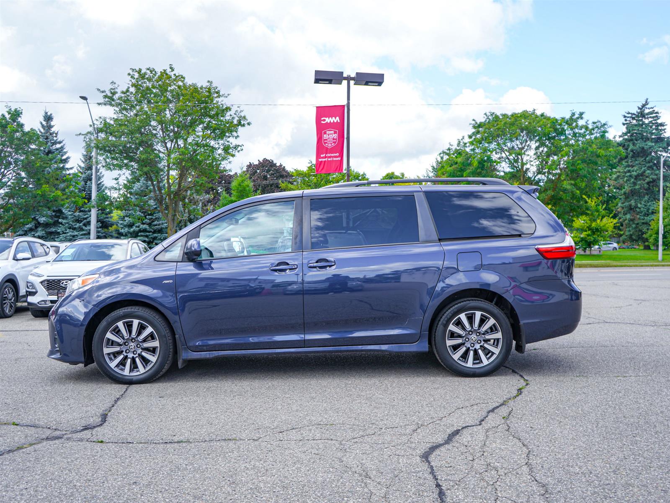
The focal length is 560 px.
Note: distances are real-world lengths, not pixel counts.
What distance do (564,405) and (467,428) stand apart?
1.05 m

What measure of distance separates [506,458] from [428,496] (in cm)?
75

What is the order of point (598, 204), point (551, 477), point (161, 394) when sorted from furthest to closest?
point (598, 204), point (161, 394), point (551, 477)

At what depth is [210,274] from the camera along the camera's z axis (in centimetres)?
530

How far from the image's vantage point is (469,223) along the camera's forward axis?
564 centimetres

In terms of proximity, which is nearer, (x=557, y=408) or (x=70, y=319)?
(x=557, y=408)

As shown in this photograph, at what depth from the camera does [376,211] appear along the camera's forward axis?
5586 millimetres

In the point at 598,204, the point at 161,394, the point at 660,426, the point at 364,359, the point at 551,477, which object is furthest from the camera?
the point at 598,204

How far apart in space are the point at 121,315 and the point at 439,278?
10.0 ft

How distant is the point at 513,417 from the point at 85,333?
3.96 metres

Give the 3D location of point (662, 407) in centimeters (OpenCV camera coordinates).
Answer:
(261, 124, 446)

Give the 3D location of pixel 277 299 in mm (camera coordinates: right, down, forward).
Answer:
(-541, 451, 5258)

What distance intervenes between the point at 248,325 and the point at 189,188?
2419cm

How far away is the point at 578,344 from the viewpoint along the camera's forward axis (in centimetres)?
717

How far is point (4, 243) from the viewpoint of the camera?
12.2 metres

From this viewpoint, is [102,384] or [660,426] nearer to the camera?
[660,426]

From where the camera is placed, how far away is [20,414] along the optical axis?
446 centimetres

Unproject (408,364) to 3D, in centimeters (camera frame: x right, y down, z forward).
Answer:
(80, 123, 608)

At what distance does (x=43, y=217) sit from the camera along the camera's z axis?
39.1m

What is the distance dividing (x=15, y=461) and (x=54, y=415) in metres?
0.96

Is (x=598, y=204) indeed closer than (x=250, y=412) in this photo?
No

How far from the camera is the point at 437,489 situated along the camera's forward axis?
303 centimetres

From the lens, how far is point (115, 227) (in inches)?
1654
